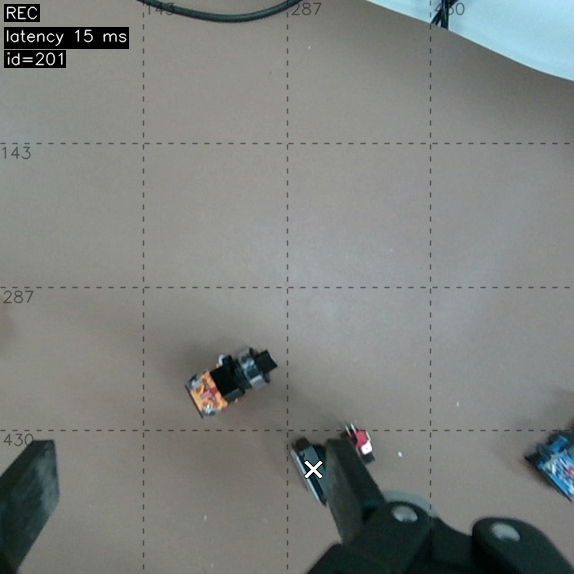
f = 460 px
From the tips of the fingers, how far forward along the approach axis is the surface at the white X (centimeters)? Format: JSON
{"answer_cm": 20.5}
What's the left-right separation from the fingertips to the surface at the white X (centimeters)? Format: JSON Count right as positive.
{"right_cm": 9.0}
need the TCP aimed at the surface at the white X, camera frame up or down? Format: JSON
{"answer": "down"}
